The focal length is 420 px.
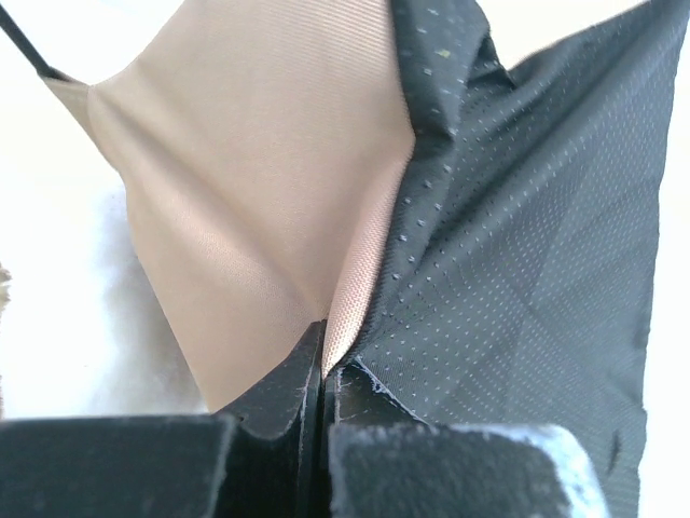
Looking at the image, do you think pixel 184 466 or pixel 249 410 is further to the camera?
pixel 249 410

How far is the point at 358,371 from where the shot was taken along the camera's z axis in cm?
10.0

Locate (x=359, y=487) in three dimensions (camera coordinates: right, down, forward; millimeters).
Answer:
(1, 16, 31)

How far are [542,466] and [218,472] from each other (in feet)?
0.086

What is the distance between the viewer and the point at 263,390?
8.8 cm

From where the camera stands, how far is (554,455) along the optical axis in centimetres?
3.2

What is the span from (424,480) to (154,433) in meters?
0.021

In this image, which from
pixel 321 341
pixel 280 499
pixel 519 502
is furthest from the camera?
pixel 321 341

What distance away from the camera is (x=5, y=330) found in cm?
29.1

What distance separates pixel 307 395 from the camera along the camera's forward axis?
86 mm

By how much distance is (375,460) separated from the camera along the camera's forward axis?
3.2cm

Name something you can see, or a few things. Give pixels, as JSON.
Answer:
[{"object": "tan fabric", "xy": [248, 183]}]

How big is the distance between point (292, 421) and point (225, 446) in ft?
0.110

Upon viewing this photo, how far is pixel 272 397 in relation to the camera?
0.274 ft

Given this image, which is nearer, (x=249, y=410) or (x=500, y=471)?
(x=500, y=471)

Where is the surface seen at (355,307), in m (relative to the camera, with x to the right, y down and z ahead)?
(0.001, 0.013, 0.123)

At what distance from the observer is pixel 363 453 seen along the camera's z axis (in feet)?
0.106

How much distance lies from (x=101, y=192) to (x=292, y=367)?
32.9cm
